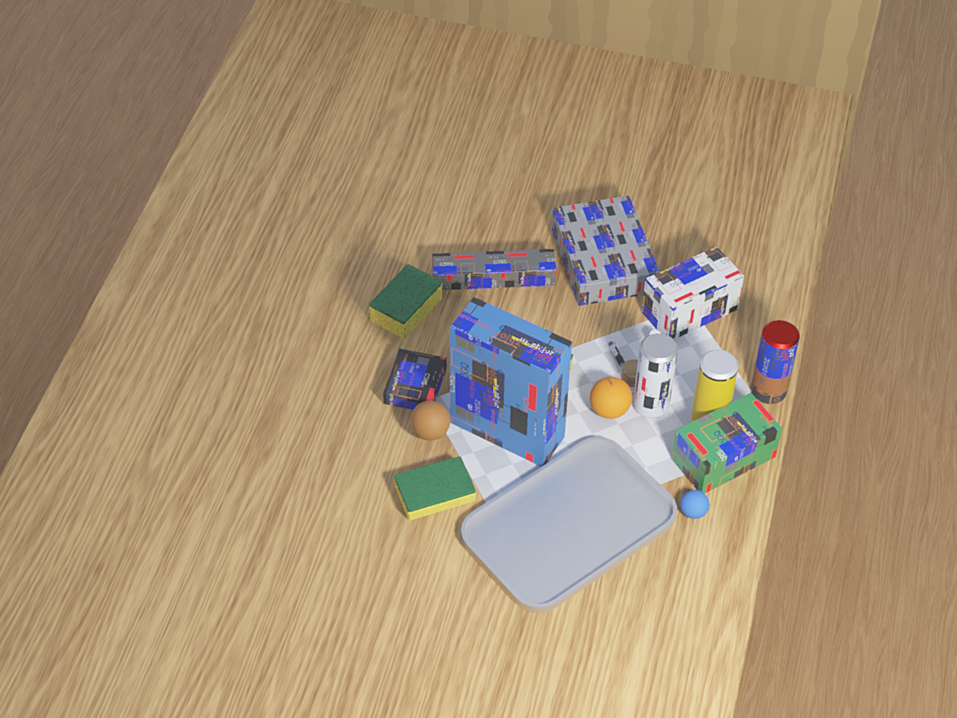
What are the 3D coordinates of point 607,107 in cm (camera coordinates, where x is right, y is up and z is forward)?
(21.6, 42.3, 297.7)

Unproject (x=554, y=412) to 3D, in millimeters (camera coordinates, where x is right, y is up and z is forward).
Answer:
(105, -74, 2438)

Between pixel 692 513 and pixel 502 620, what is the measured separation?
305 millimetres

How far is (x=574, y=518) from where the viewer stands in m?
2.44

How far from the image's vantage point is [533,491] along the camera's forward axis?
97.33 inches

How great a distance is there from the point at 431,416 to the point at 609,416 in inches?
10.12

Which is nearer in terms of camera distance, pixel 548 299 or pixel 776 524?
pixel 548 299

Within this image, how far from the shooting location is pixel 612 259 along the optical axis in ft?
8.84

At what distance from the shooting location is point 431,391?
2554 millimetres

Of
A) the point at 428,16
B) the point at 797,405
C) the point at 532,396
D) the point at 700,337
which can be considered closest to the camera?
the point at 532,396

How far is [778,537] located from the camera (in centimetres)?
315.4

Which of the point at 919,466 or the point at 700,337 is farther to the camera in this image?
the point at 919,466

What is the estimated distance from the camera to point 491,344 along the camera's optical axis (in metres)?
2.37

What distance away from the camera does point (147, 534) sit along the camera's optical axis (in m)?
2.43

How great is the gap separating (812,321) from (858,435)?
28.2 cm

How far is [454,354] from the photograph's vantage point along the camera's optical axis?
2.42 m

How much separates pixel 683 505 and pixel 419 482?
1.194 ft
